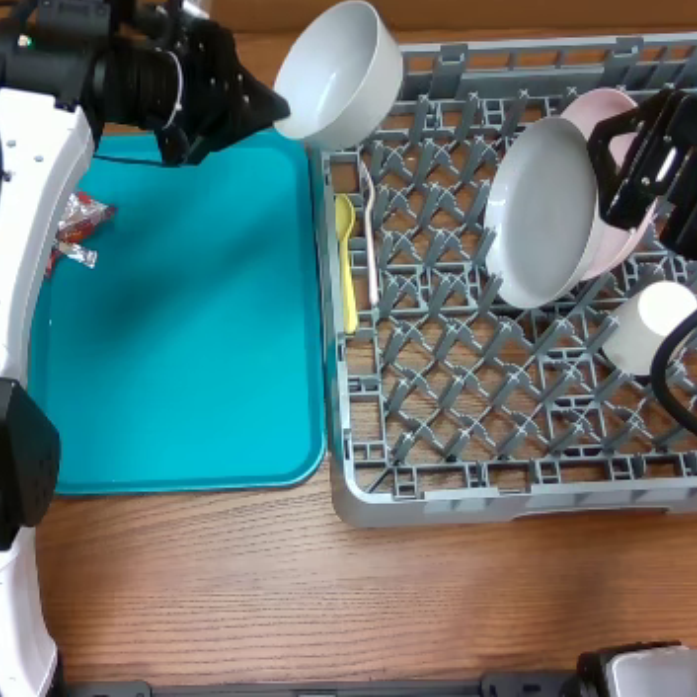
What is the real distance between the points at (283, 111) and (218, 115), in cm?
7.0
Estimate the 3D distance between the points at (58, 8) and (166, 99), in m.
0.100
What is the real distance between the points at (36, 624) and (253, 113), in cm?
41.9
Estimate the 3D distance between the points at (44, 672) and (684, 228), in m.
0.536
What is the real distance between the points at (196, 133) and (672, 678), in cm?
50.6
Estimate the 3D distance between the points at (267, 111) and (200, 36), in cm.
8.3
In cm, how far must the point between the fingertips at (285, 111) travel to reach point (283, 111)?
1.3
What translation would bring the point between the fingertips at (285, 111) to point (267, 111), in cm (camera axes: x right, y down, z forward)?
-1.5, 0.8, -3.0
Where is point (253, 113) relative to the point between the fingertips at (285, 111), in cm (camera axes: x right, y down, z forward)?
-2.5, 1.6, -5.5
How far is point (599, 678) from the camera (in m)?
0.691
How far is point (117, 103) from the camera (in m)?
0.598
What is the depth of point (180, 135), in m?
0.709
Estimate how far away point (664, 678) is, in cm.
59.3
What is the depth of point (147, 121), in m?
0.670
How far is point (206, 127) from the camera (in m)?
0.693
